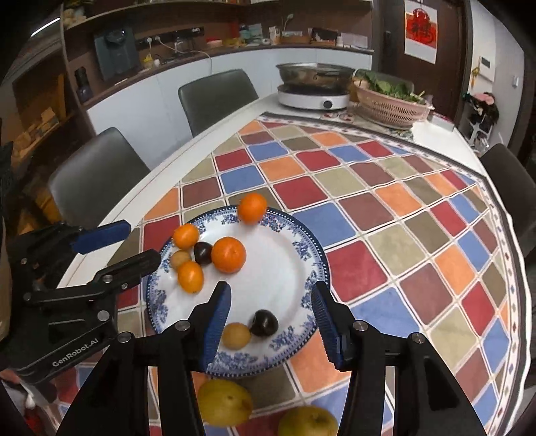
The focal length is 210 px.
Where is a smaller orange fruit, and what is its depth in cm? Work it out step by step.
Location: (252, 208)
Endpoints: (243, 221), (260, 194)
Size in the image = √((260 − 243)² + (221 − 194)²) = 32 px
Physical size ≈ 4.1 cm
Distance = focal length × physical size ÷ size in the image = 210 × 4.1 ÷ 32 = 26.9 cm
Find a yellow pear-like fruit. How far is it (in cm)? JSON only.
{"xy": [226, 404], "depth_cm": 11.5}
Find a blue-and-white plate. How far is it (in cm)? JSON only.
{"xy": [285, 259], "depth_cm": 24.1}
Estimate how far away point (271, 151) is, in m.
0.411
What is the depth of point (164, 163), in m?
0.438
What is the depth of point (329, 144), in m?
0.419
